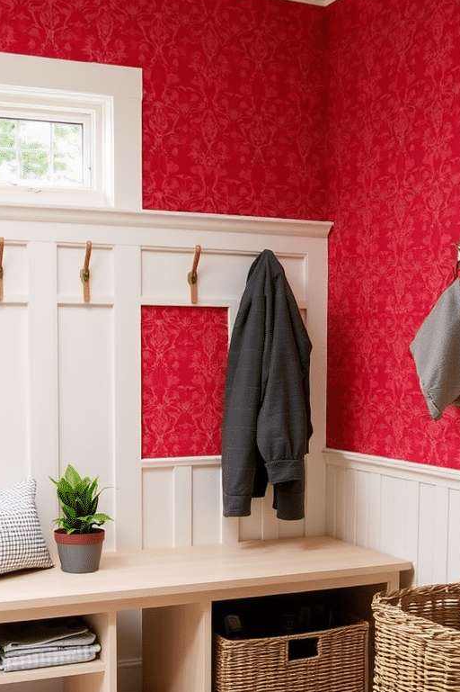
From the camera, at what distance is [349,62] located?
352 cm

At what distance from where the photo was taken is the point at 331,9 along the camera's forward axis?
3622 millimetres

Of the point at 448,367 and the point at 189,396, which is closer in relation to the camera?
the point at 448,367

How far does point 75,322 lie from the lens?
318 cm

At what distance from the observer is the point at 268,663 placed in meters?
2.78

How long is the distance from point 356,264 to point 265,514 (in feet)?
3.03

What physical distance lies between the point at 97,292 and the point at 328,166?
1004 millimetres

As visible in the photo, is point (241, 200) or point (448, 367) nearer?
point (448, 367)

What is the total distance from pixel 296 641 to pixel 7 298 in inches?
54.8

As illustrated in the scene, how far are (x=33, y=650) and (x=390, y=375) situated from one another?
4.79 ft

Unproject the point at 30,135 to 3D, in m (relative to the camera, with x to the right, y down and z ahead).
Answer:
(-0.66, -0.68, 3.25)

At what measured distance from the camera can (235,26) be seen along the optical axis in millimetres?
3480

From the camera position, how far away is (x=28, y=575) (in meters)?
2.77

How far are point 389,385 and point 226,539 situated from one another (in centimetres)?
77

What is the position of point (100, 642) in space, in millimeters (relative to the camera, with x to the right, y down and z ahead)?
(-366, 836, 2674)

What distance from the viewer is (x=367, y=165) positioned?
3417mm

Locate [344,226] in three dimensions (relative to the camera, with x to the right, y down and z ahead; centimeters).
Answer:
(40, -41, 353)

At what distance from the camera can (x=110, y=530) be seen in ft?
10.4

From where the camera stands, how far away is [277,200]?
3.55 metres

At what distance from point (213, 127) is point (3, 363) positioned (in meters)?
1.09

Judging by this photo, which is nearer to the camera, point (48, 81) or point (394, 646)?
point (394, 646)
